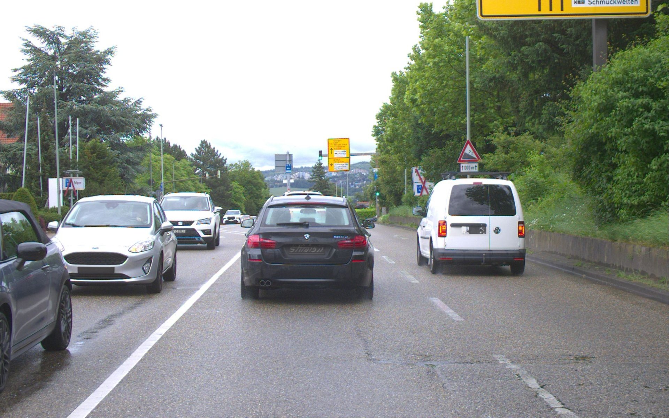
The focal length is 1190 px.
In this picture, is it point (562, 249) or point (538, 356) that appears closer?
point (538, 356)

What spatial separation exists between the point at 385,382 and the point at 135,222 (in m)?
9.48

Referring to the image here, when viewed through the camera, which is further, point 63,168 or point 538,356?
point 63,168

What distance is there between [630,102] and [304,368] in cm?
1248

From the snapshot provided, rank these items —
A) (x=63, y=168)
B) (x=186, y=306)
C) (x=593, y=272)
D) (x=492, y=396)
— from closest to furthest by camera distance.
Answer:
1. (x=492, y=396)
2. (x=186, y=306)
3. (x=593, y=272)
4. (x=63, y=168)

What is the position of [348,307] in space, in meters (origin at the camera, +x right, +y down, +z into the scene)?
(0.21, 1.30, 15.22)

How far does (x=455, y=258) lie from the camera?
21169 mm

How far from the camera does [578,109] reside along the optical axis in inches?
956

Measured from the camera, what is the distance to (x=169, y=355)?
10.6 meters

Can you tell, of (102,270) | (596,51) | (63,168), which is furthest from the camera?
(63,168)

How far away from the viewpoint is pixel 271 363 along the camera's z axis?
1021 centimetres

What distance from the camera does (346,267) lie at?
15.3m

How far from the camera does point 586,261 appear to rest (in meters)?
23.4

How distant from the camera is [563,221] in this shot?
90.7 feet

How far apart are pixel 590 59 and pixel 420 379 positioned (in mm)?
18879

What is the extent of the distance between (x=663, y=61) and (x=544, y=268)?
4.96m

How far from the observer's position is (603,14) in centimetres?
2471

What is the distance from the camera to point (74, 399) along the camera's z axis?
8.36 meters

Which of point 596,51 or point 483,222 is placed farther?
point 596,51

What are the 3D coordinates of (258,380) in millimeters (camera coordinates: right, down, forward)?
(-585, 1379, 9406)

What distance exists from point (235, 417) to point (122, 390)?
1366 millimetres

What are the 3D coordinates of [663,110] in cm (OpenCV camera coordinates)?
(564, -160, 2032)

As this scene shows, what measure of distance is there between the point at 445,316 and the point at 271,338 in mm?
3071
